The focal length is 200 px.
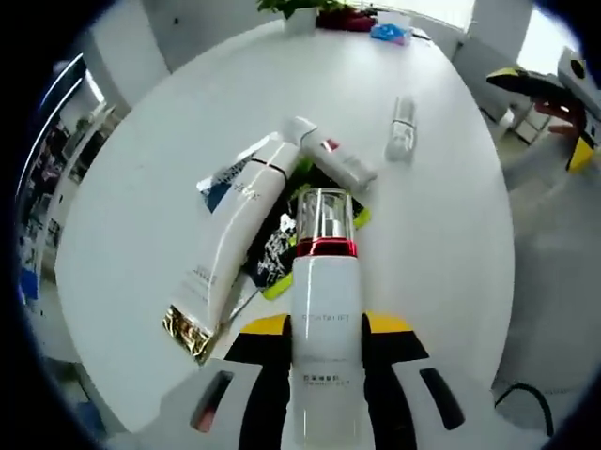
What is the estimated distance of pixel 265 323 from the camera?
8.9 centimetres

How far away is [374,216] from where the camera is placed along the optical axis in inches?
7.13

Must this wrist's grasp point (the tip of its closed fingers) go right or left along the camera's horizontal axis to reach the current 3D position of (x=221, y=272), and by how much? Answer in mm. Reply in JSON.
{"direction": "left", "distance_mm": 78}

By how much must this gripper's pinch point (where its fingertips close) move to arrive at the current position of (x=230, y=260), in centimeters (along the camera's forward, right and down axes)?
(2.8, -7.1, -2.6)

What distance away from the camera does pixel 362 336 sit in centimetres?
9.2

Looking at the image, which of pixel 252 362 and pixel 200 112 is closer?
pixel 252 362

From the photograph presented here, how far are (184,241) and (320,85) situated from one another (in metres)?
0.317

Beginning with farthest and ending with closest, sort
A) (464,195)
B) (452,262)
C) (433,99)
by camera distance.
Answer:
(433,99)
(464,195)
(452,262)

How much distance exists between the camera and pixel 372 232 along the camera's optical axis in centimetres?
17.6

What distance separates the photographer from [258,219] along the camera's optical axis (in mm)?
165

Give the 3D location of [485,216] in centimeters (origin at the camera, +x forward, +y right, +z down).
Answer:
(17.6, 20.0, -1.8)

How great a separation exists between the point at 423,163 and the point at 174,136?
1.321 feet

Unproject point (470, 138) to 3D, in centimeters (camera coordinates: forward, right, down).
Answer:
(22.5, 24.6, -15.0)

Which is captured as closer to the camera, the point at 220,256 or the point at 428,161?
the point at 220,256

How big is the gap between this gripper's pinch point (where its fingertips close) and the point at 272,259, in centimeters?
6.3

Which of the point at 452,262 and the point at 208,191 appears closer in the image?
the point at 452,262

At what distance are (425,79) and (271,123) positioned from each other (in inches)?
14.47

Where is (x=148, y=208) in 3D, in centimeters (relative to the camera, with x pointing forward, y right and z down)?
(20.2, -24.0, -3.1)

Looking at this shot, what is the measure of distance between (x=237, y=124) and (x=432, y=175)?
0.274 meters

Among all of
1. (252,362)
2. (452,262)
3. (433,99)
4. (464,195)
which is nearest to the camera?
(252,362)

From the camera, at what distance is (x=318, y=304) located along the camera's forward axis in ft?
0.320

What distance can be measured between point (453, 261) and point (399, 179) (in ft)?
0.334

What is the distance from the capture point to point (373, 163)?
0.205 metres

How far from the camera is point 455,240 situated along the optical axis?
16.8 cm

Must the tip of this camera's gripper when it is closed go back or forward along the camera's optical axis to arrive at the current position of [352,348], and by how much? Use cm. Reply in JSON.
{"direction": "back", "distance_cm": 3.6}

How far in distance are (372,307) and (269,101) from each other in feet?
1.048

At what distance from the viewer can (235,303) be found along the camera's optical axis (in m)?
0.156
